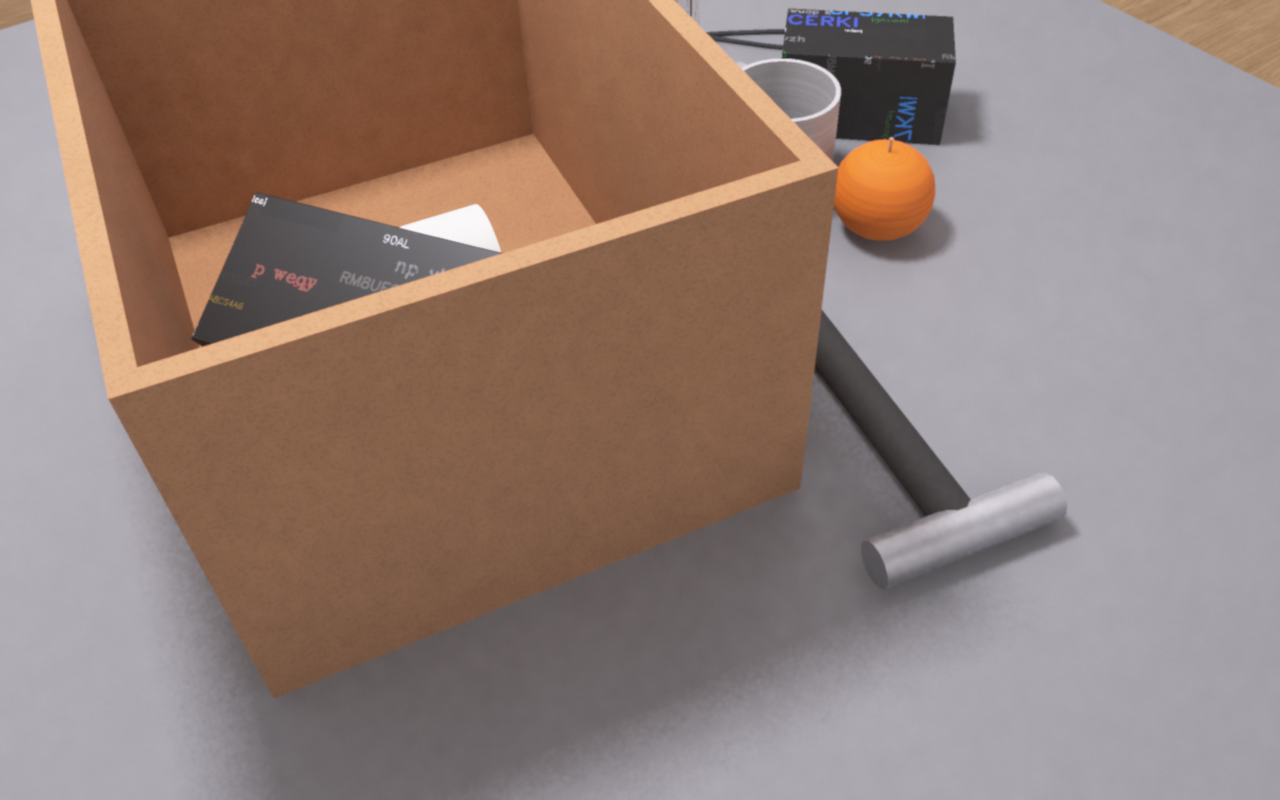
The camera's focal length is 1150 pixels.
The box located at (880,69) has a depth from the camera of 82 cm.
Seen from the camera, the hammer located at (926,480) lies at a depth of 62 cm.
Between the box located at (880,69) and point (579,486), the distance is 44 cm.
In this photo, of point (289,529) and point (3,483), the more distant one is point (3,483).
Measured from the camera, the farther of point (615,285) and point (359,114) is point (359,114).
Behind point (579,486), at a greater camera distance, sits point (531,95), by 29 cm.
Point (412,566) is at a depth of 54 cm.
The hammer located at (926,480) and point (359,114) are 47 cm apart.
